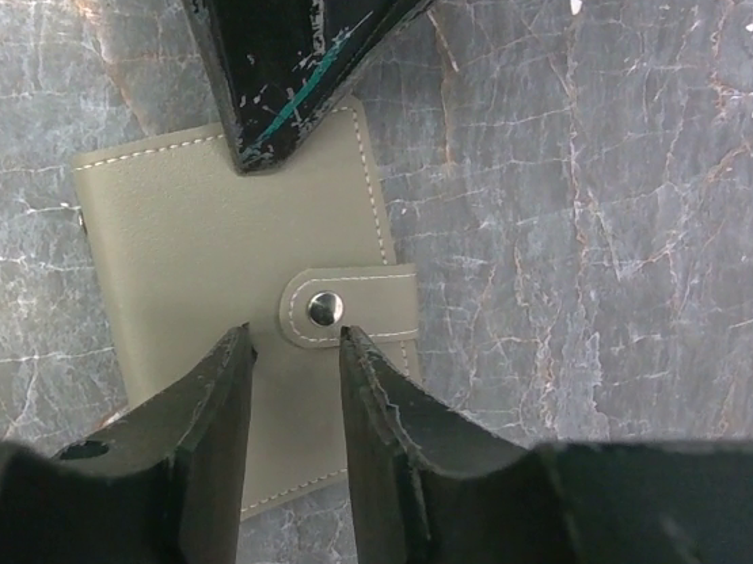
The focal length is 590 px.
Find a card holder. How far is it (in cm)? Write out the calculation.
Position in the image: (225, 250)
Edge pixels: (222, 133), (307, 491)
Span in pixels = sqrt((307 - 222)^2 + (491 - 133)^2) = 368 px
Actual span: about 10.6 cm
Distance = focal length * actual span / span in pixels = 590 * 10.6 / 368 = 17.0 cm
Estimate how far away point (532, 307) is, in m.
0.199
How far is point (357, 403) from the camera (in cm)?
11.0
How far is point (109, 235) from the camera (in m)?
0.146
